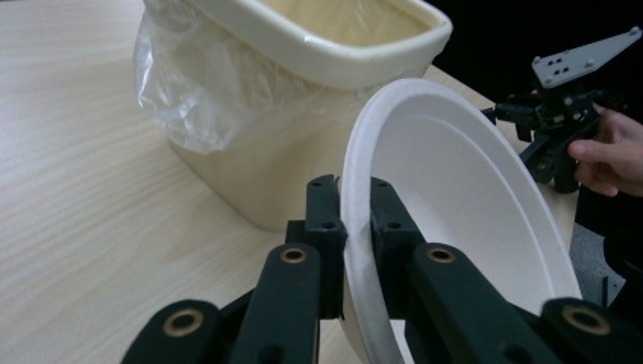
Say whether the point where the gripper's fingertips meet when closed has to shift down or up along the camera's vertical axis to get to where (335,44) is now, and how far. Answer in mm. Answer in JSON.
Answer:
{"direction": "up", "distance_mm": 66}

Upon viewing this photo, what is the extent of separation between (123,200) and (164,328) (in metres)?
0.209

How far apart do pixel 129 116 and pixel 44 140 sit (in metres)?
0.063

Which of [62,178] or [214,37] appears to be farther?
[62,178]

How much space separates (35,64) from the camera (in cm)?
29.5

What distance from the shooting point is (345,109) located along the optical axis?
0.165 metres

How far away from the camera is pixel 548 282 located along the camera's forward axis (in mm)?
181

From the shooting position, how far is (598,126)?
1.088 feet

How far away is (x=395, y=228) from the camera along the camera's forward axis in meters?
0.081

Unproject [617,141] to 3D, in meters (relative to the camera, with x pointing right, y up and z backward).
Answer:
(0.293, 0.040, -0.323)

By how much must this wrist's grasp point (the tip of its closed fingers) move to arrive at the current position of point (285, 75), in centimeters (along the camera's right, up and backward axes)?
(-2.6, 5.7, -3.8)

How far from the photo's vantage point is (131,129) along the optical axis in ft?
0.902

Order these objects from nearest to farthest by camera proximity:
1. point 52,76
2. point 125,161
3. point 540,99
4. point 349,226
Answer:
point 349,226 < point 125,161 < point 52,76 < point 540,99

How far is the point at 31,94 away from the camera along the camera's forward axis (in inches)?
10.62

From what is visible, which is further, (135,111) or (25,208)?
(135,111)

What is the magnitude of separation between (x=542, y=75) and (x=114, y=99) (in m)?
0.407

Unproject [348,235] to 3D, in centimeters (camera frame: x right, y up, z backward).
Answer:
(0.7, -1.3, -8.3)

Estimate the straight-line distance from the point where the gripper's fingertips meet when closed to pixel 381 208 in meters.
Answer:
0.026

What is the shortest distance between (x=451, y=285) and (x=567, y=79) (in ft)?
1.145

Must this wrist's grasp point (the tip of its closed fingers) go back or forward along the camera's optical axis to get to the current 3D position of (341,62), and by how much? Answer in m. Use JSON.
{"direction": "forward", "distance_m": 0.026}

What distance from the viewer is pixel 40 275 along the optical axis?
0.185m

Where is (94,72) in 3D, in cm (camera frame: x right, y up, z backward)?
(-21.5, 10.5, -31.0)

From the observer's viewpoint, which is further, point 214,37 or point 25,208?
point 25,208

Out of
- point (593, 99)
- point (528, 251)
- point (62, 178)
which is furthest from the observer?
point (593, 99)

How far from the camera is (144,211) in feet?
0.754

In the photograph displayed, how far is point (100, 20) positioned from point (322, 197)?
0.415m
